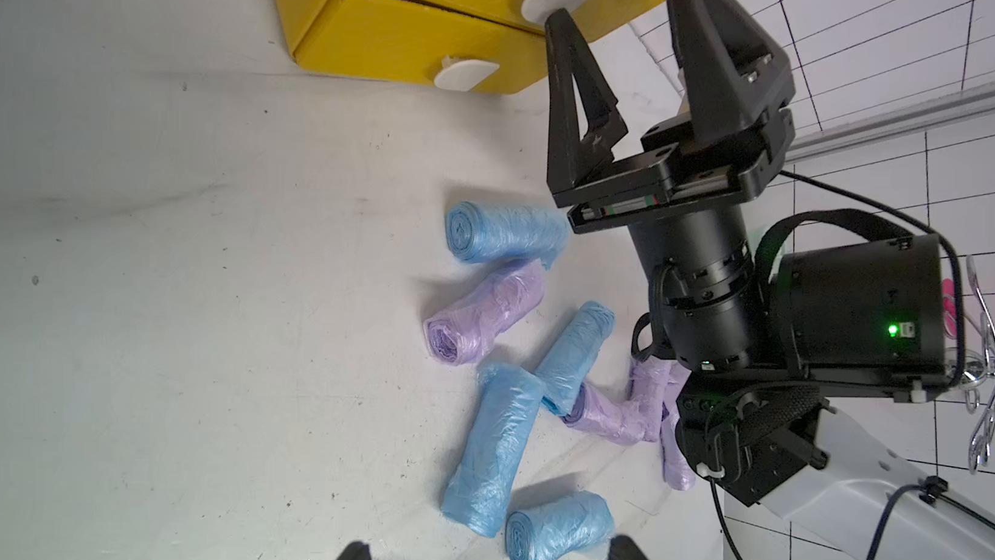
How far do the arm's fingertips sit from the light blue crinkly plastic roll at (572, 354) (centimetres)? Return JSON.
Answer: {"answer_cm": 27.4}
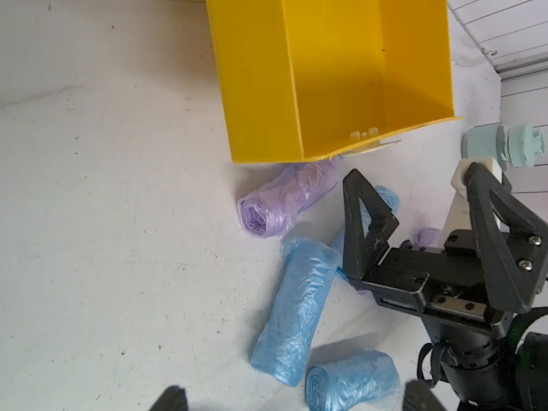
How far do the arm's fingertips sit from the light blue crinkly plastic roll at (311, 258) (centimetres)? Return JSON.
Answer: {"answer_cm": 22.5}
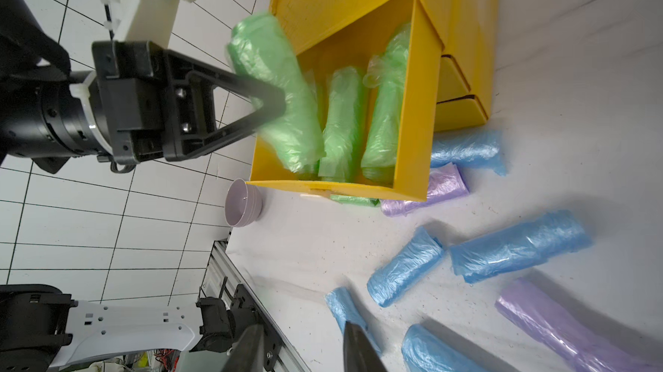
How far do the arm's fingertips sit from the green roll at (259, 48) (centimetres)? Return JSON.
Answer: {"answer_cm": 16.5}
